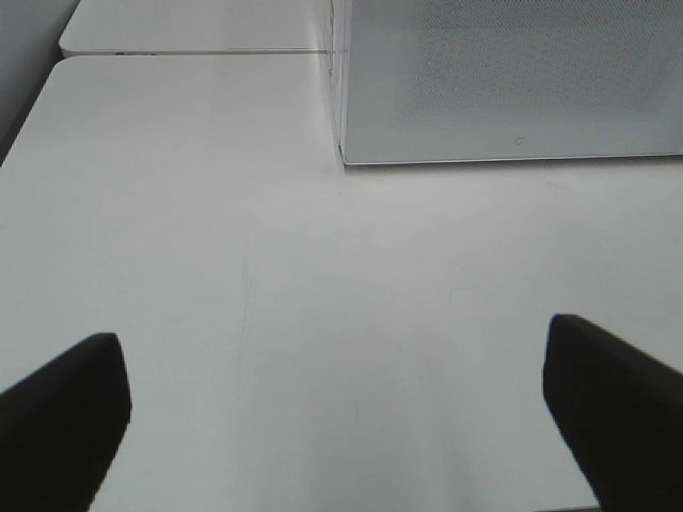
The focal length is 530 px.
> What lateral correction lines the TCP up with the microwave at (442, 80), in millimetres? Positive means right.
+97
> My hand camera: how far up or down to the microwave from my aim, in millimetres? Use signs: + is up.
+32
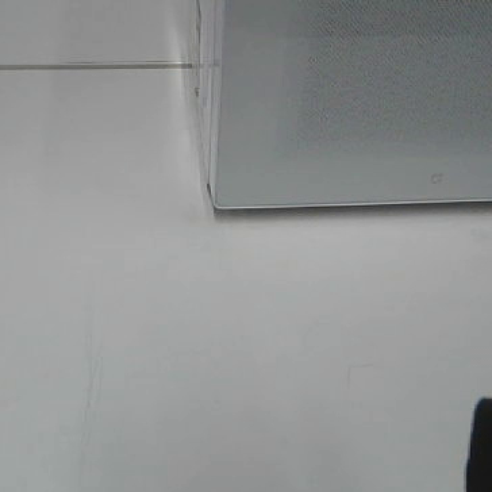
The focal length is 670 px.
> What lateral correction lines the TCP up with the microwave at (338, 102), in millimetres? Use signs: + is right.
+97
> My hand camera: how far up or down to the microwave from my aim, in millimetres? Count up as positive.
+32
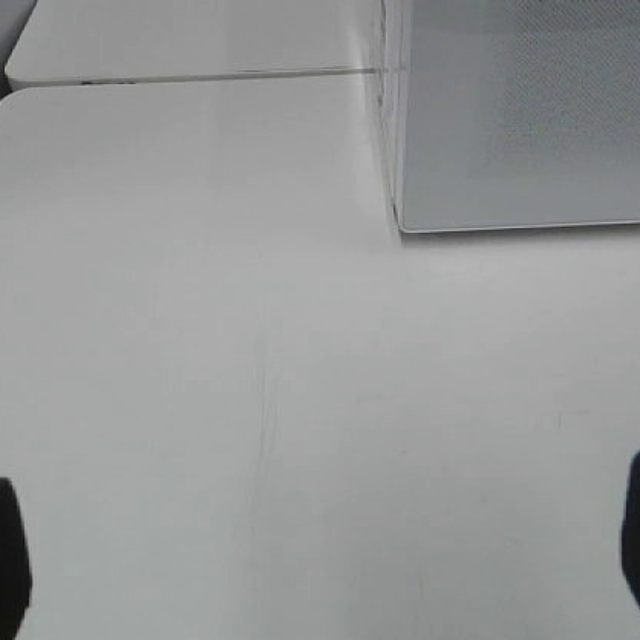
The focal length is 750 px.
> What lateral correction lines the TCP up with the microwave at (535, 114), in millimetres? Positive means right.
+132
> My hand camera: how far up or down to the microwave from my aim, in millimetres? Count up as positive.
+33
